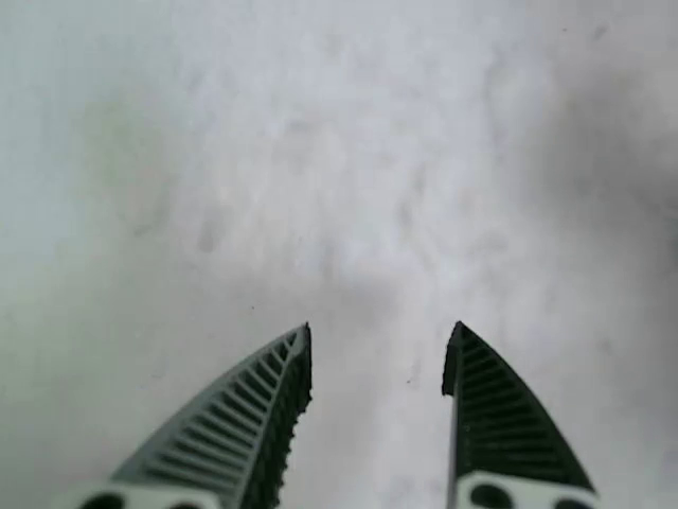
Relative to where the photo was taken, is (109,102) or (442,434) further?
(109,102)

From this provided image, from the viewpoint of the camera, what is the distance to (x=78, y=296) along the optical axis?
177 millimetres

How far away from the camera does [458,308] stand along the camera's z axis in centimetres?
15.3

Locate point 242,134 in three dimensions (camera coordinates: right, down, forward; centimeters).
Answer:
(-3.5, -4.4, 17.4)

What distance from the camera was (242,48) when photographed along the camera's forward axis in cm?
17.8

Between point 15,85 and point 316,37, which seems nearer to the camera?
point 316,37

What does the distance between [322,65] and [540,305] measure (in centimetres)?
11.0

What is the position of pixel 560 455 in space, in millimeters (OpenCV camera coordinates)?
(39, 36, 86)

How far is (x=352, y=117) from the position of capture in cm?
16.7

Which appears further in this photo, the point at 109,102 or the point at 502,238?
the point at 109,102

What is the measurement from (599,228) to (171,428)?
13.4cm

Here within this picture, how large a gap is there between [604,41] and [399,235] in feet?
0.300

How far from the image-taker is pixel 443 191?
0.159 metres

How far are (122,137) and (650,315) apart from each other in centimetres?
19.0

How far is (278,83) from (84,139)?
79 millimetres

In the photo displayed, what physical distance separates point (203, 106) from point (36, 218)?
0.255 ft

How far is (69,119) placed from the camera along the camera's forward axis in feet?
0.613

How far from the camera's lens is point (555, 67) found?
158mm

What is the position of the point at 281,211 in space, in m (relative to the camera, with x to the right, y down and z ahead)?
(-0.020, -0.015, 0.167)

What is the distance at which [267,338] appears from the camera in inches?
6.40

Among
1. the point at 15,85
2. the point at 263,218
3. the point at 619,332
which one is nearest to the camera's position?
the point at 619,332

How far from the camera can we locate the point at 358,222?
16.2 cm

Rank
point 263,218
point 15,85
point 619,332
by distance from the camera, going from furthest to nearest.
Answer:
point 15,85, point 263,218, point 619,332
